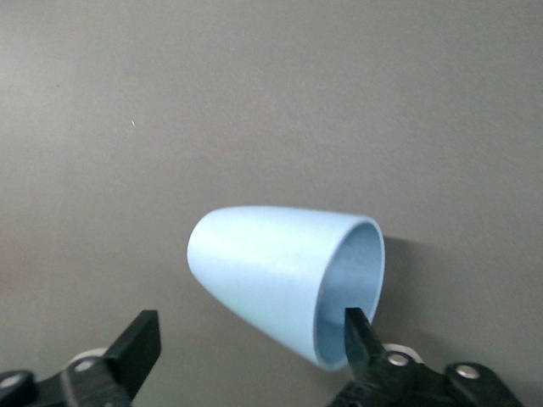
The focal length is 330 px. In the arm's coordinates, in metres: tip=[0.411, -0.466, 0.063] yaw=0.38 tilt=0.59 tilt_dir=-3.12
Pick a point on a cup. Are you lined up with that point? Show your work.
Cup: pixel (266, 268)
Spot straight below the gripper: (259, 329)
Gap right in the picture ≈ 0.011 m
Gap up in the picture ≈ 0.032 m
Picture right, in the arm's axes = (cos(yaw), sin(yaw)) = (cos(0.38), sin(0.38)) = (0.929, 0.371)
Picture up, in the arm's axes = (-sin(yaw), cos(yaw)) = (-0.371, 0.929)
Move = gap right × picture right + gap up × picture up = 0.011 × (0.929, 0.371) + 0.032 × (-0.371, 0.929) = (-0.002, 0.034) m
Target = tip + move = (0.411, -0.466) + (-0.002, 0.034) = (0.409, -0.432) m
Length of the move = √((-0.002)² + 0.034²) = 0.034 m
Lined up (within 0.02 m)? 0.034 ≥ 0.02, so no
